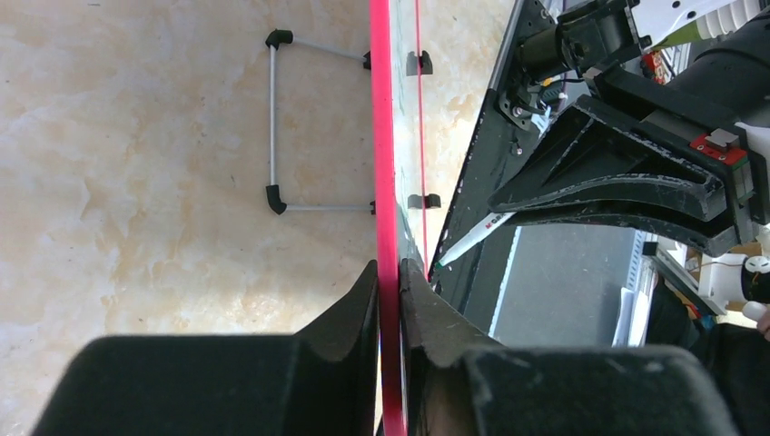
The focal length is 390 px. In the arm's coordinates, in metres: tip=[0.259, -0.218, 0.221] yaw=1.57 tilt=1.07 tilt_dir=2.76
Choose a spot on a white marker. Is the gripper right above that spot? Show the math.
White marker: pixel (493, 222)
Going straight down, the gripper lands at: (247, 257)
Offset right in the image ~ 0.115 m
Offset up in the image ~ 0.026 m
Image right, in the arm's axes = (cos(yaw), sin(yaw)) = (cos(1.57), sin(1.57)) = (0.001, 1.000)
Image up, in the arm's axes = (-sin(yaw), cos(yaw)) = (-1.000, 0.001)
Move = offset right * image right + offset up * image up = 0.115 * (0.001, 1.000) + 0.026 * (-1.000, 0.001) = (-0.026, 0.115) m
Goal = tip + move = (0.259, -0.218) + (-0.026, 0.115) = (0.233, -0.103) m
Length of the move = sqrt((-0.026)**2 + 0.115**2) = 0.118 m
Lined up (within 0.02 m)? 0.118 >= 0.02, so no
